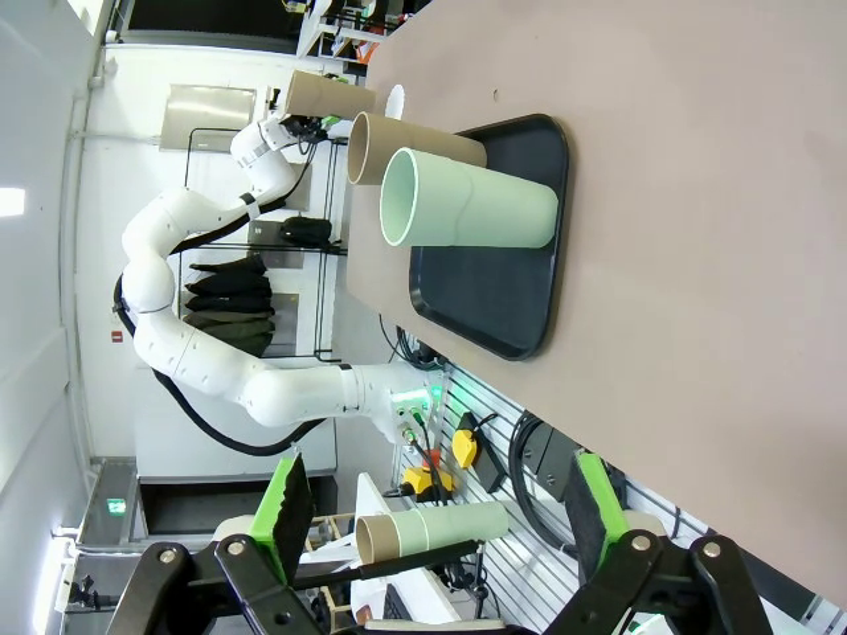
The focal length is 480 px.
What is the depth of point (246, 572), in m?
0.094
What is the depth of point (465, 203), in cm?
39.4
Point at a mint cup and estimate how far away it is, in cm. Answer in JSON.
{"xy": [440, 201], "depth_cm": 38.2}
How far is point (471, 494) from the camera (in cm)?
89.1
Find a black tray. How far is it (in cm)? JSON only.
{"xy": [490, 294], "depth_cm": 56.6}
